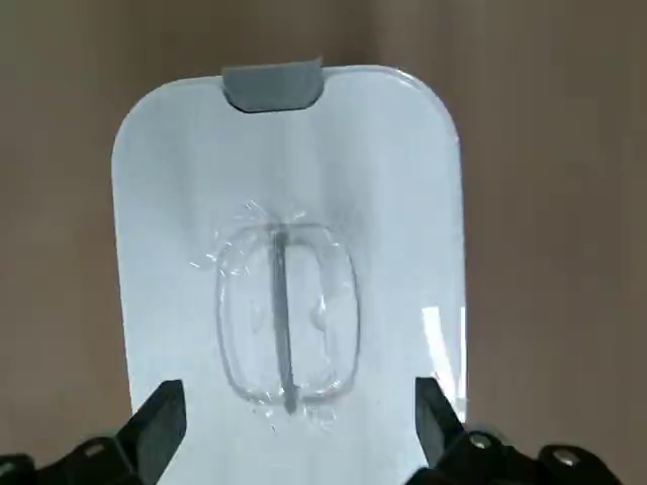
- How far away from the viewer does the point at [590, 395] sit?
- It's about 0.277 m away.
- How far away from the viewer does the point at [66, 231] sit?
- It's about 0.278 m away.
- How far away from the viewer does the point at [624, 467] sit?
- It's about 0.281 m away.
- How far away from the viewer does the point at [180, 435] sit?
- It's about 0.138 m away.
